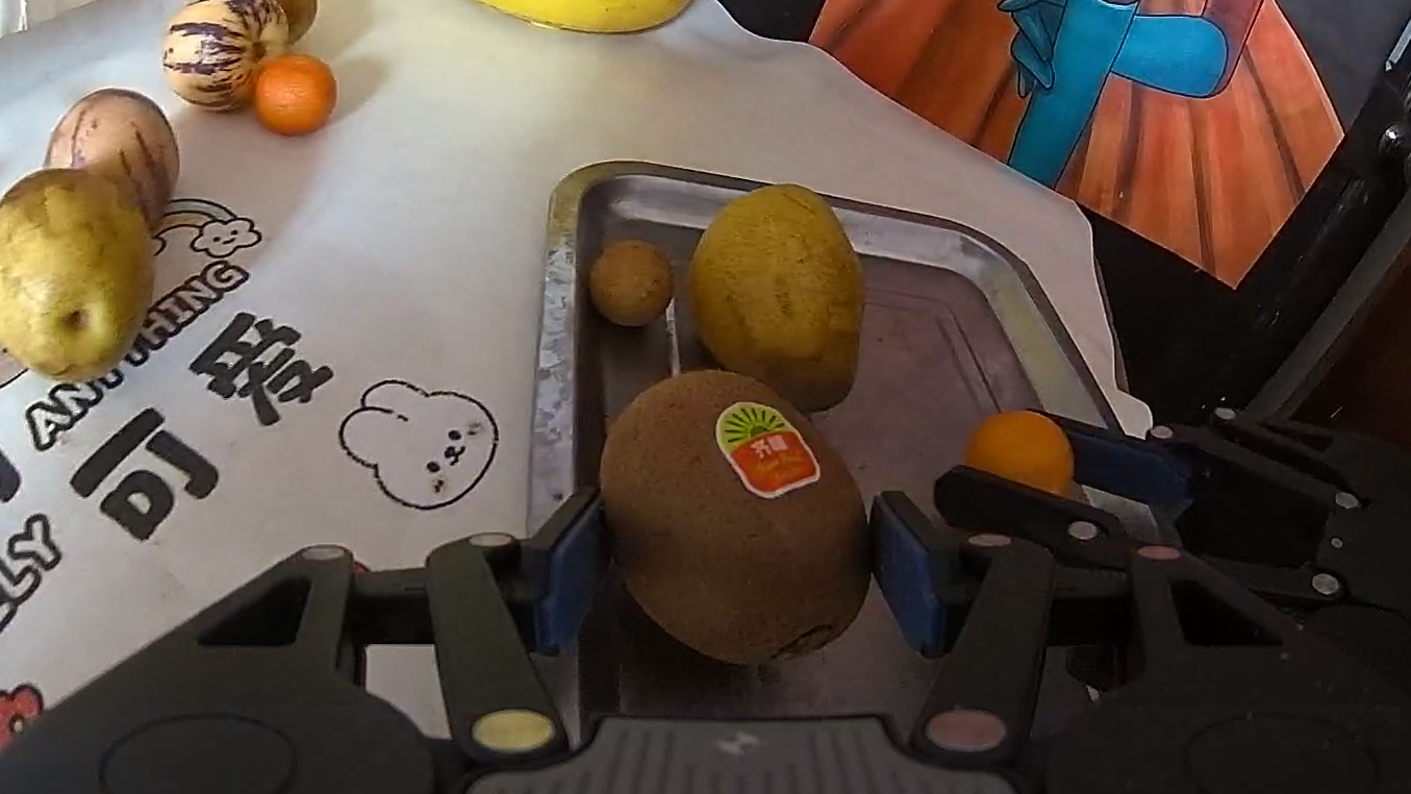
### If a banner gradually covered the image from the top down, which of the small brown round fruit at (630,280) or the brown kiwi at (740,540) would be hidden first?
The small brown round fruit.

### First claim: the small brown round fruit at (630,280) is nearer the camera than the brown kiwi. Second claim: the brown kiwi is nearer the camera than the small brown round fruit at (630,280). Which is false, the first claim or the second claim?
The first claim.

